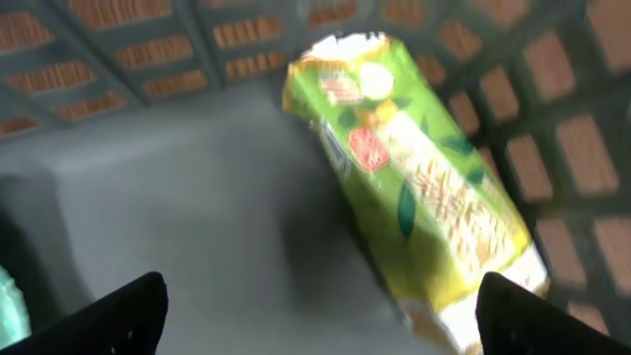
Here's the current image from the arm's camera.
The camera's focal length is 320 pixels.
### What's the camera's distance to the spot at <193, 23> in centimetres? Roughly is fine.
Estimated at 12 cm.

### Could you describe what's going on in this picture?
A blurry close-up looks down into a dark grey plastic basket with lattice sides. A shiny green and yellow packet with some red and white markings lies against one side, and something turquoise shows at the left edge. Two dark gripper fingers poke in at the bottom.

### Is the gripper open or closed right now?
The gripper is open, with its two fingers well apart.

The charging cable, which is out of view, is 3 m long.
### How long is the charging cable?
The charging cable is 3 m long.

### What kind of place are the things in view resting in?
A dark grey plastic basket

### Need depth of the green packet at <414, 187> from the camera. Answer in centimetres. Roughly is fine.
The camera is 13 cm from the green packet at <414, 187>.

